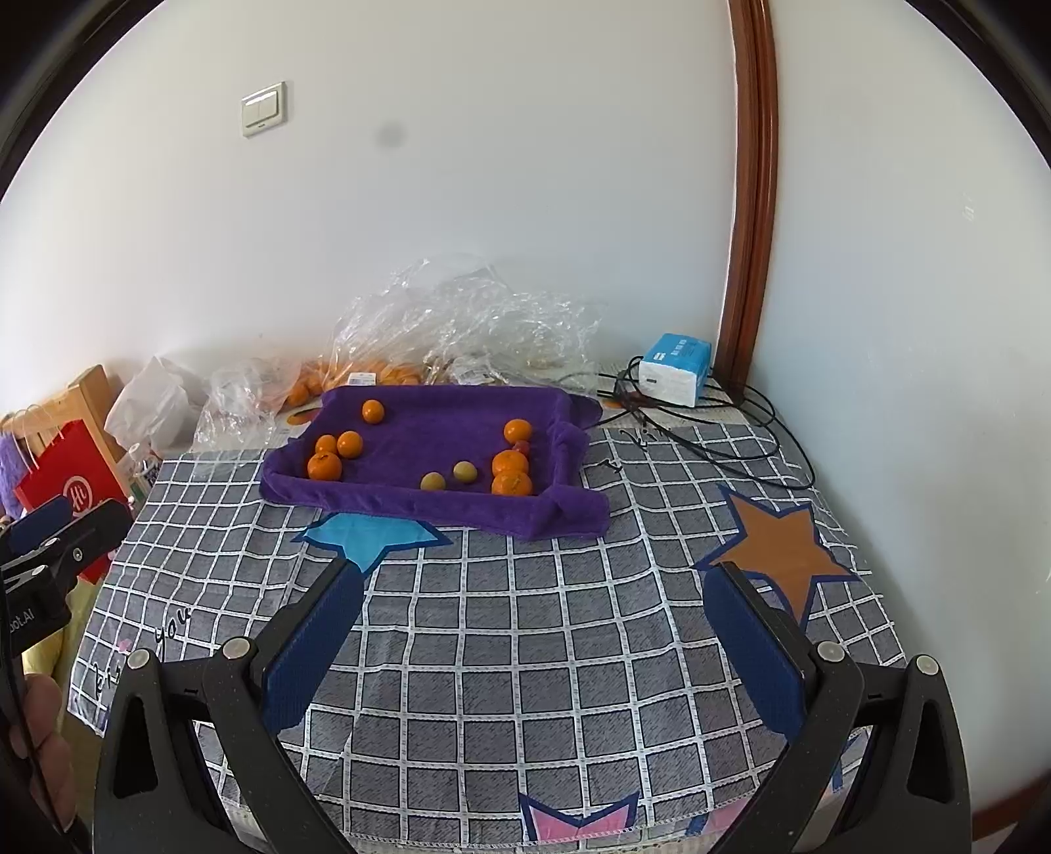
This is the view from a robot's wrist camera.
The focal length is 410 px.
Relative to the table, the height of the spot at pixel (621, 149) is 35.3 centimeters.
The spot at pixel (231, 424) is 3.3 centimeters above the table.
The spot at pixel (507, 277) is 13.6 centimeters above the table.
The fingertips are 19.4 centimeters off the table.
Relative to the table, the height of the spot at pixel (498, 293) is 11.9 centimeters.
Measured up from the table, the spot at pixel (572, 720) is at 0.0 centimeters.
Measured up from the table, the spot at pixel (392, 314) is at 10.3 centimeters.
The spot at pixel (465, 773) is 0.0 centimeters above the table.
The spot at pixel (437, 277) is 14.5 centimeters above the table.
